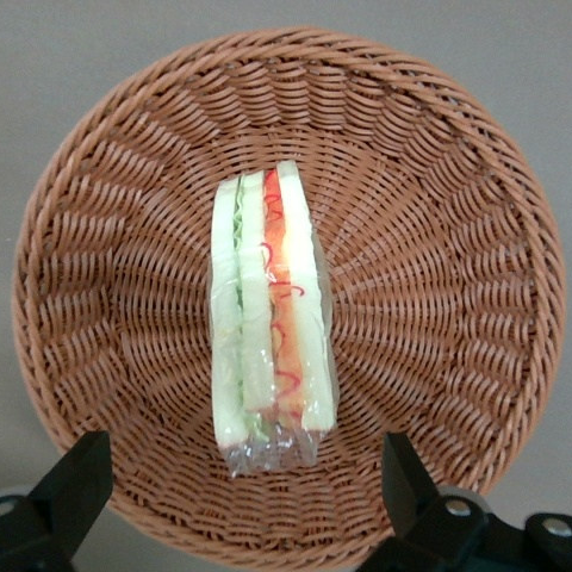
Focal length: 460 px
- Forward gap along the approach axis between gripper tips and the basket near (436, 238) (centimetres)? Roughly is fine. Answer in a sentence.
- For the fingertips to be even with the basket, the arm must advance 13 centimeters.
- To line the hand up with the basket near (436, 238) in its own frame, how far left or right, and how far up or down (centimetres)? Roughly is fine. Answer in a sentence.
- The sideways and vertical offset from the gripper's axis to the basket near (436, 238) is 10 centimeters to the right and 6 centimeters up.
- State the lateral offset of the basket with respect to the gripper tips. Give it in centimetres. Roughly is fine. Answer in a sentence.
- The left-right offset of the basket with respect to the end effector is 10 centimeters to the right.
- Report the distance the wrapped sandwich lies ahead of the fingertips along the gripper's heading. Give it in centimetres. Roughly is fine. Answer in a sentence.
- Projected onto the approach axis, the distance from the fingertips to the wrapped sandwich comes to 4 centimeters.
